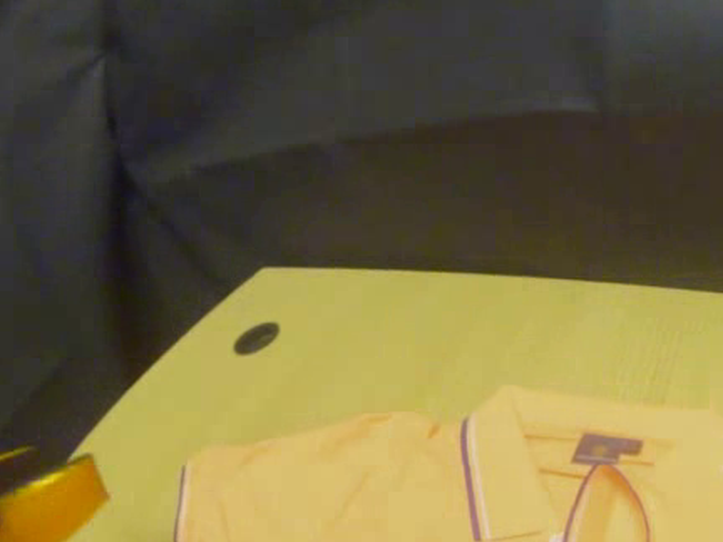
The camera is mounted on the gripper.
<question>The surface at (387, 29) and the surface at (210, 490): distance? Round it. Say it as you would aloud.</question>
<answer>forty-eight centimetres</answer>
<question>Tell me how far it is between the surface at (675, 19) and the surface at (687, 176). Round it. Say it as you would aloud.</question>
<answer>fifteen centimetres</answer>
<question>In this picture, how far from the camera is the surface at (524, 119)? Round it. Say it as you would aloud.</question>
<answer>forty-five centimetres</answer>
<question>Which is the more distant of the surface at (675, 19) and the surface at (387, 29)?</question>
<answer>the surface at (387, 29)</answer>
